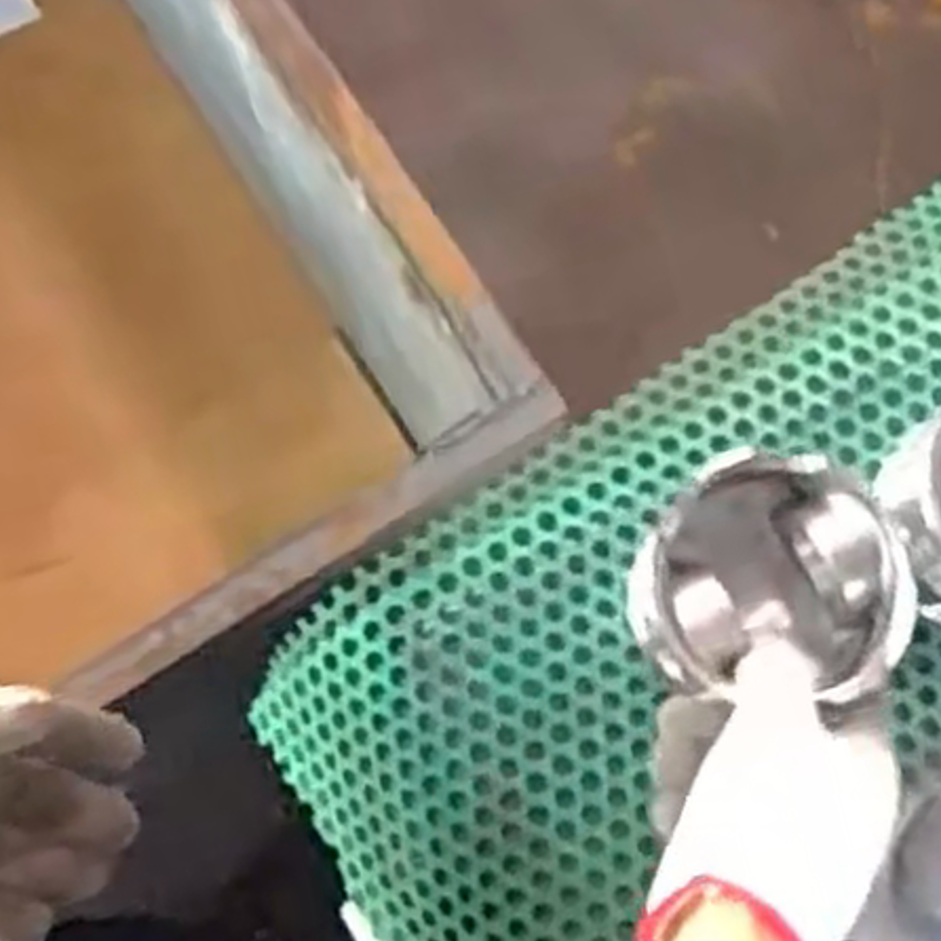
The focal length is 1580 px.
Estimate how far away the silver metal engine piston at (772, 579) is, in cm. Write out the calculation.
Edge pixels: (627, 587), (917, 587)
Real size ≈ 10.9 cm
Size in the image = 917 - 627 = 290 px
Distance = focal length * real size / size in the image = 1580 * 10.9 / 290 = 59.4 cm
